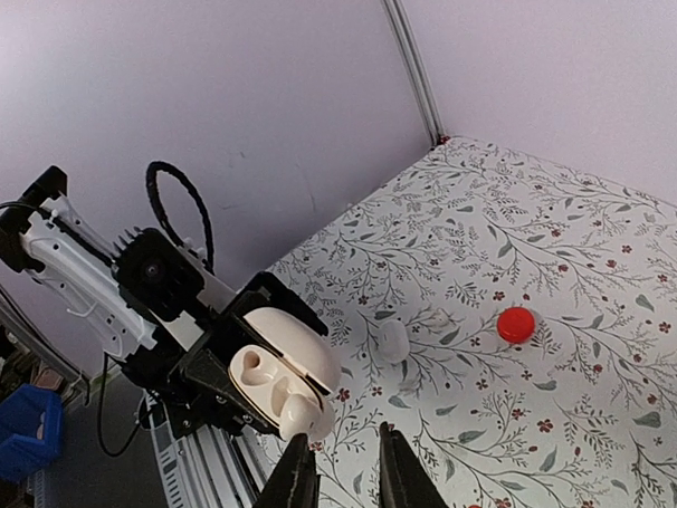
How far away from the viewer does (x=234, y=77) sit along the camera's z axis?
2.100 ft

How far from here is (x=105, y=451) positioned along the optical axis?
1.766 feet

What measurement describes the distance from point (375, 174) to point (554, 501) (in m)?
0.76

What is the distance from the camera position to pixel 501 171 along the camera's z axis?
0.69 m

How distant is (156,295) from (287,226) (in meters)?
0.64

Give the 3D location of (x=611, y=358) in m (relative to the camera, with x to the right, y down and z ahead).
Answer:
(0.318, 0.123, 0.353)

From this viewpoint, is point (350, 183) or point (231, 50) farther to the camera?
point (350, 183)

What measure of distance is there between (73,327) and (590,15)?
1.08 metres

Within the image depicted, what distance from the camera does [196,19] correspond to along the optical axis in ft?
1.83

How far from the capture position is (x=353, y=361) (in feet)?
1.68

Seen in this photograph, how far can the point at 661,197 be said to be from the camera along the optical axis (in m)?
0.46

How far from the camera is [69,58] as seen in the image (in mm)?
476

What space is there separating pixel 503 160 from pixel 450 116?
0.630 ft

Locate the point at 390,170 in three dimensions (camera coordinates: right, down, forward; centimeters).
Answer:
(12.6, -20.3, 90.2)

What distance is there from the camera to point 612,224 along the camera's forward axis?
48.4 cm

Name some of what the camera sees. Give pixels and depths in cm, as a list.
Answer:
- red disc [516,324]: 43.0 cm

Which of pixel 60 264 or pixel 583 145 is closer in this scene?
pixel 60 264

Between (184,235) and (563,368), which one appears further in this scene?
(184,235)
